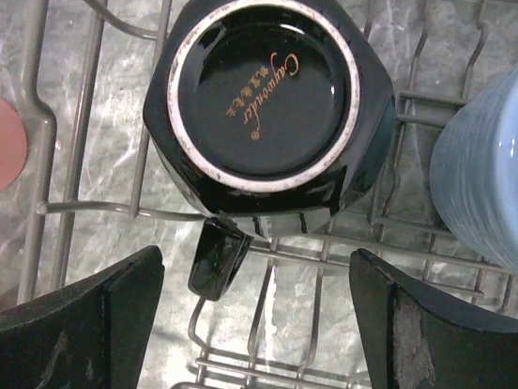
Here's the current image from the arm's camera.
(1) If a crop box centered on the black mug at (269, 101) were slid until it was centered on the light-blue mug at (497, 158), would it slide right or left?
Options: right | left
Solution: right
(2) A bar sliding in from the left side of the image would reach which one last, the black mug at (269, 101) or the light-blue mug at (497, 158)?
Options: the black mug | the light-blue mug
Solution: the light-blue mug
